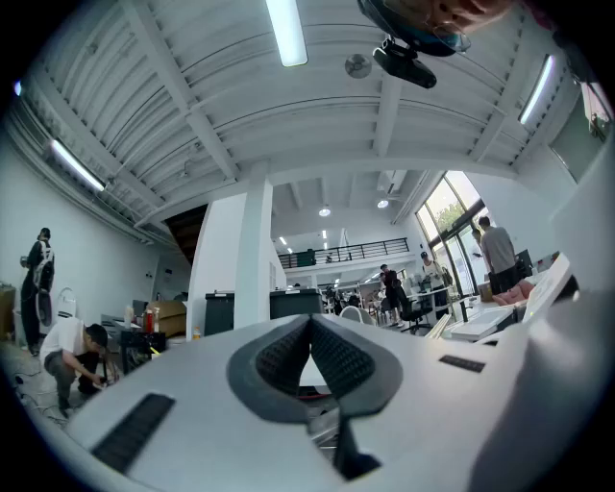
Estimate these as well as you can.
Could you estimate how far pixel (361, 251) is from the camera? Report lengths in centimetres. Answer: Roughly 626 cm.
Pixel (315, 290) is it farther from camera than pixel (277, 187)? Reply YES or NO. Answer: NO
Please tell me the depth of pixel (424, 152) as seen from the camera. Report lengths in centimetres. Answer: Pixel (424, 152) sits about 145 cm away.
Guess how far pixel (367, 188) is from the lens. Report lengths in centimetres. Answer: Approximately 583 cm.
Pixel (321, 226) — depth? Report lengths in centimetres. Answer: About 668 cm.
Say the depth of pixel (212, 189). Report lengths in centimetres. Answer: Close to 168 cm.
